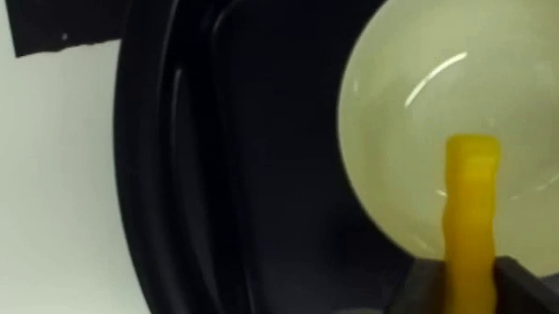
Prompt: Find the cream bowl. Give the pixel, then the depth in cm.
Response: (x=523, y=62), 19.4 cm

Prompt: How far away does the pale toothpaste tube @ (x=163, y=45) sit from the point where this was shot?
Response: There isn't a pale toothpaste tube in this view.

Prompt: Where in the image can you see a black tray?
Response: (x=140, y=156)

